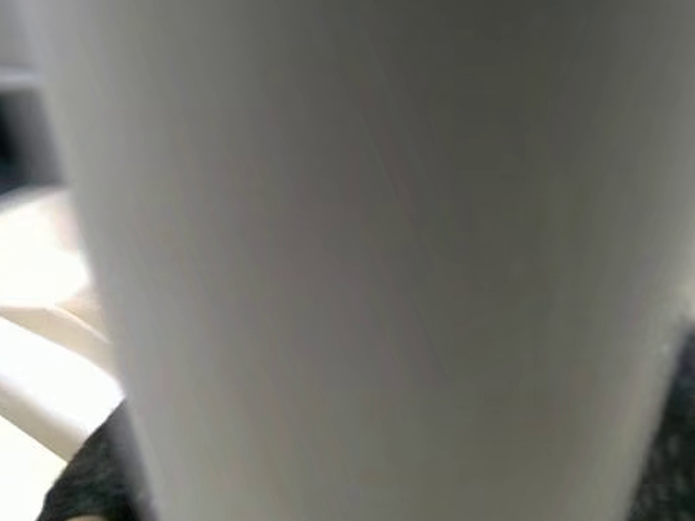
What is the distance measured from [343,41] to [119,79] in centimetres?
1.9

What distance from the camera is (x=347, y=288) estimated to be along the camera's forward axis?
2.01 inches

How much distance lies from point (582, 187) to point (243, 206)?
2.8cm

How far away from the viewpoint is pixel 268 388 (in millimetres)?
56

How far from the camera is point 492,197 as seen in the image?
0.047 metres

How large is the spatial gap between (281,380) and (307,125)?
24mm

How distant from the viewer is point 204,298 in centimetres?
5.4

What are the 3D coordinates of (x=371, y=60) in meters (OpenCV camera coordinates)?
(0.002, -0.015, 0.044)

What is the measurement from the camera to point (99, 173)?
53 millimetres

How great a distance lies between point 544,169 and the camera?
46 mm

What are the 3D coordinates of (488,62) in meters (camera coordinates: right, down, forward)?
(0.010, -0.015, 0.043)

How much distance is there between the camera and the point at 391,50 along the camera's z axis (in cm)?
4.4

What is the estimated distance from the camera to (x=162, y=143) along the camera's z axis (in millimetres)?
49

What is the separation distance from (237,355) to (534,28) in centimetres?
3.7

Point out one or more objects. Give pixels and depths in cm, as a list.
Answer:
- white leg (375, 273): 5.0 cm
